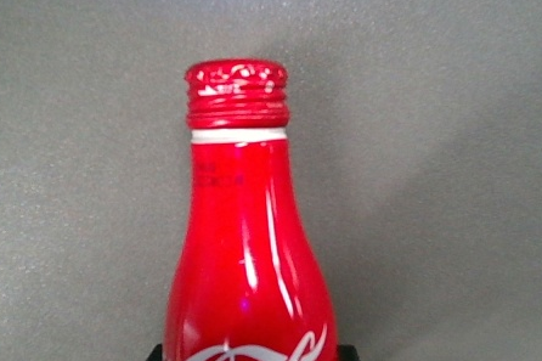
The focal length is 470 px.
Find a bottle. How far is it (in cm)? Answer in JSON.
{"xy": [250, 343], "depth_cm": 11.2}
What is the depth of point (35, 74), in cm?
15.0
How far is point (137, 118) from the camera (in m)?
0.153
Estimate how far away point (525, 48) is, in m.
0.153
